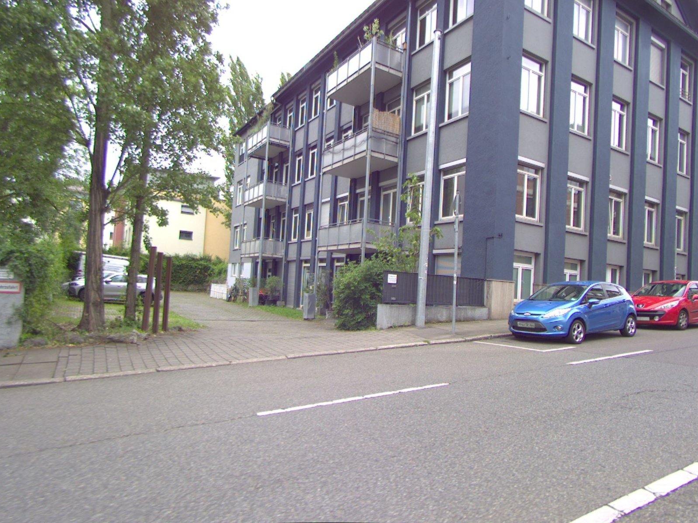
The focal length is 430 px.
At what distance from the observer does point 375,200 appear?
2084cm

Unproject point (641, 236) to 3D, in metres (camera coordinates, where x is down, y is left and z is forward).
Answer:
(-1.14, -13.81, 20.96)

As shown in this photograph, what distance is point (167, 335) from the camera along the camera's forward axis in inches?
384

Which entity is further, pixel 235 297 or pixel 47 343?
pixel 235 297

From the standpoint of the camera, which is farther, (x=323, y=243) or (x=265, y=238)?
(x=265, y=238)

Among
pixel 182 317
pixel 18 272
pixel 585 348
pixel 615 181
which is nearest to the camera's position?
pixel 18 272

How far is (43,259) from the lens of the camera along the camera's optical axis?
27.7 ft

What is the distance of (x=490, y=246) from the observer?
14774 millimetres

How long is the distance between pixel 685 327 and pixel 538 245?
4992mm

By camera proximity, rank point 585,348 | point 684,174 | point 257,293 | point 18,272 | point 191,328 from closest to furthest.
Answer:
point 18,272 → point 585,348 → point 191,328 → point 684,174 → point 257,293

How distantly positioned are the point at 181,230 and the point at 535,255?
40.4 m

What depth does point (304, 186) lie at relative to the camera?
27.5 metres

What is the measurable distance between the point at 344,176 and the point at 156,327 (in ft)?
47.2

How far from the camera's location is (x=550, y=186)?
54.3 ft

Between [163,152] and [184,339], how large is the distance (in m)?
4.30

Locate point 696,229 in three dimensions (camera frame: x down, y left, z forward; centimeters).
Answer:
(-162, -1854, 2375)

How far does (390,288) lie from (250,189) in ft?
66.1

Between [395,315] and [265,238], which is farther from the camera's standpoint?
[265,238]

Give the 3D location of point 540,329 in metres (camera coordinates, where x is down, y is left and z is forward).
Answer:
(1.55, -4.53, 10.40)

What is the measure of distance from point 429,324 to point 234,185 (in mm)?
30851

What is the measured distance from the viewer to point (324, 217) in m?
25.2

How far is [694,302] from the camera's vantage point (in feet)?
46.1

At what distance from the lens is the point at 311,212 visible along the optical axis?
26331mm
